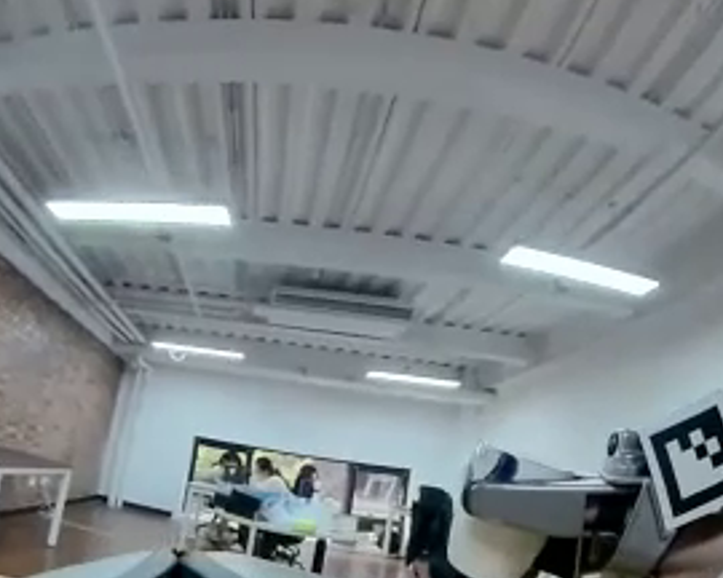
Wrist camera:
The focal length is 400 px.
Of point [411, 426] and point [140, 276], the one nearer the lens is point [140, 276].
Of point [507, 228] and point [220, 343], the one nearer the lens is point [507, 228].
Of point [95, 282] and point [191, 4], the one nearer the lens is point [191, 4].
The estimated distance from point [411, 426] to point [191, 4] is 5.35 m.
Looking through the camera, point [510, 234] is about 3.44 m away.
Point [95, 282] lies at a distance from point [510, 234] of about 3.79 m.
